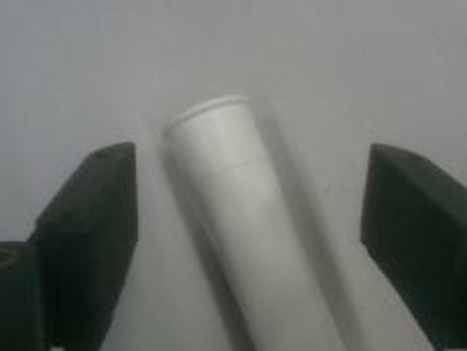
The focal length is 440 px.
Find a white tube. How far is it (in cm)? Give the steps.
Location: (212, 134)
Edges: (224, 266), (294, 239)
Size in pixels = sqrt((294 - 224)**2 + (266 - 239)**2) = 75 px
Real size ~ 2.1 cm
Distance from the camera = focal length * real size / size in pixels = 440 * 2.1 / 75 = 12.3 cm
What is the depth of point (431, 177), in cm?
8.3
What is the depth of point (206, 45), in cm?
14.9
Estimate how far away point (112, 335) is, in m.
0.13
